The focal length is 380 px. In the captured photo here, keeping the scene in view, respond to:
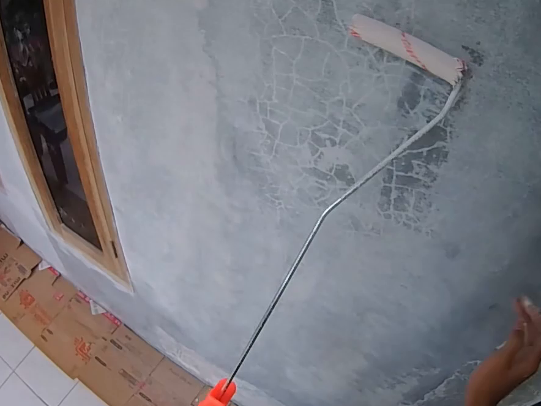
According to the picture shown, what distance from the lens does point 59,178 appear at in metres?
2.094

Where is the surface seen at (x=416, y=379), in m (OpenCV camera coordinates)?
(0.307, 0.347, 0.668)

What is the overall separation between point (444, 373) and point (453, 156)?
0.455 meters

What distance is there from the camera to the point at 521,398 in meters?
0.523

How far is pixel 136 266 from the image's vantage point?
3.507 ft

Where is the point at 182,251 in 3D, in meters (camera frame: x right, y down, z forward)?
(-0.201, 0.108, 0.841)

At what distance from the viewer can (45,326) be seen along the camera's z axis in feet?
5.008

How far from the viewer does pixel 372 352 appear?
2.299 feet

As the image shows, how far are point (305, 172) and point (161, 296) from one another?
0.766 metres

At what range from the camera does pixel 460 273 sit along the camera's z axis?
1.542ft

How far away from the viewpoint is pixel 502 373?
31.8cm

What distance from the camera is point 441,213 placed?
44.2 centimetres

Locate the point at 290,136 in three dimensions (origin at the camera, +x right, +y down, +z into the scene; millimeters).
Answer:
(27, -89, 496)

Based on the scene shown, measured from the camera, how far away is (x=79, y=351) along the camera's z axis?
57.28 inches
